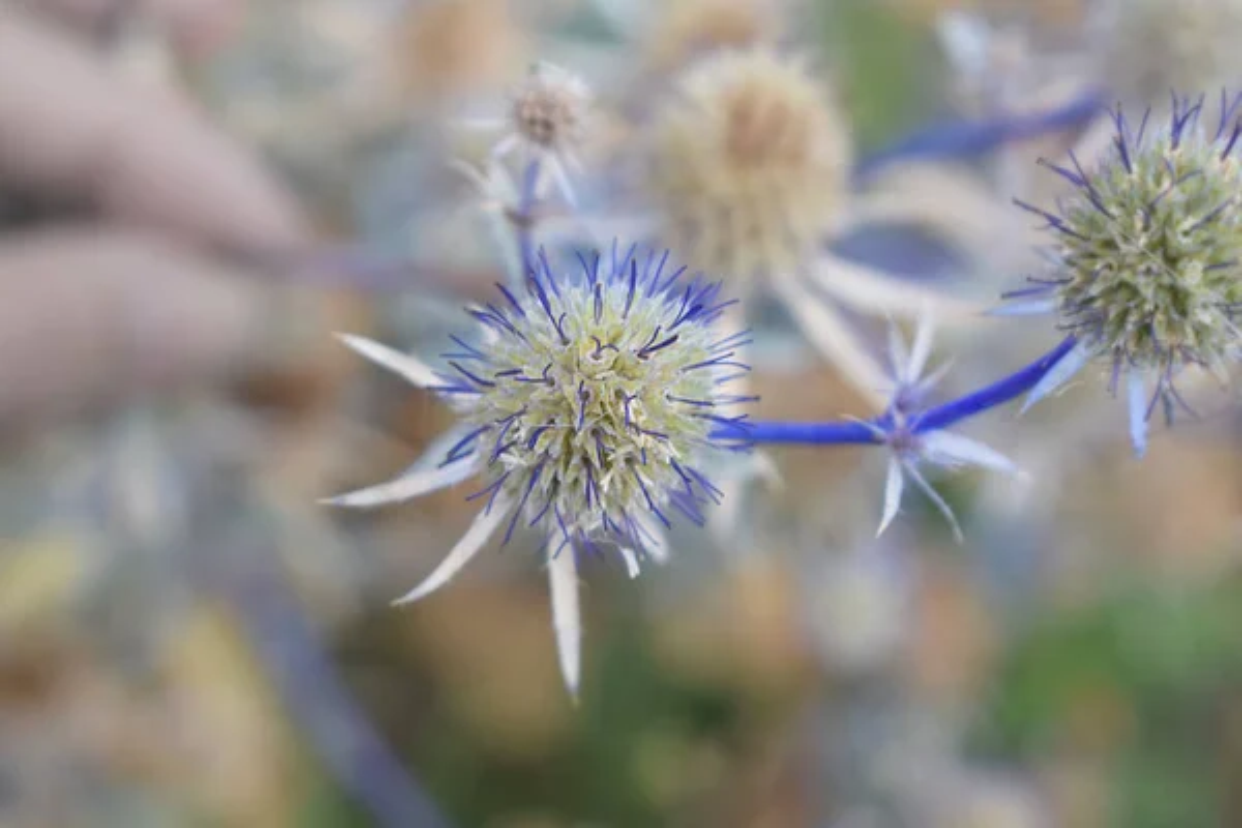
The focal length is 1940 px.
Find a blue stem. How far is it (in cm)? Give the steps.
Position in the image: (920, 421)
Endpoints: (713, 437), (1077, 342)
Apparent size = sqrt((1077 - 713)^2 + (437 - 342)^2) = 376 px
True size ≈ 1.9 cm
Depth = focal length * true size / apparent size = 1940 * 1.9 / 376 = 9.8 cm
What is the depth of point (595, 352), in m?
0.096
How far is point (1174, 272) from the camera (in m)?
0.098
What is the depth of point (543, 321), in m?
0.098
